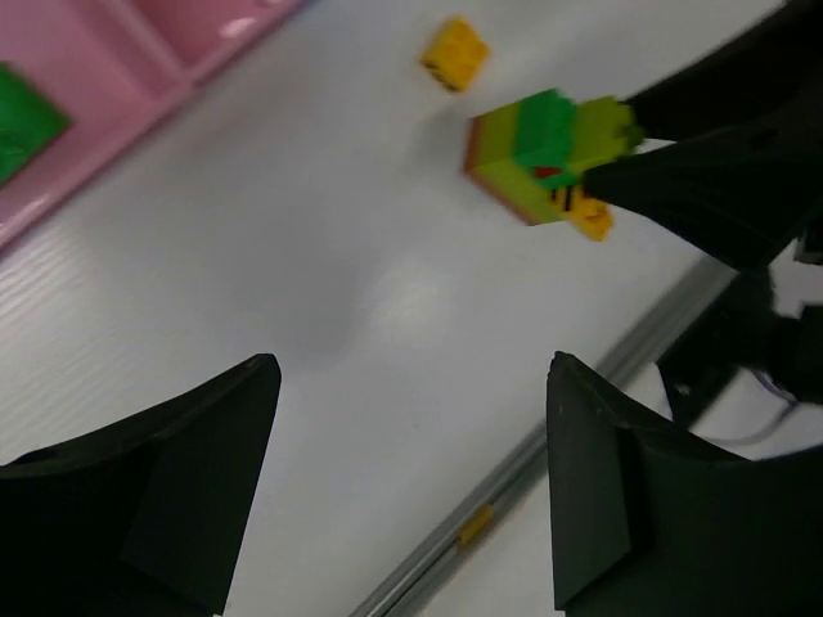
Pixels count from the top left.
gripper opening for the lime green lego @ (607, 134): 3 centimeters
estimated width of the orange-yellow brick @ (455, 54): 3 centimeters
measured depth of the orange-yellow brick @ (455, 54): 30 centimeters
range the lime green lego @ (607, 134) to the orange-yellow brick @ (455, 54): 13 centimeters
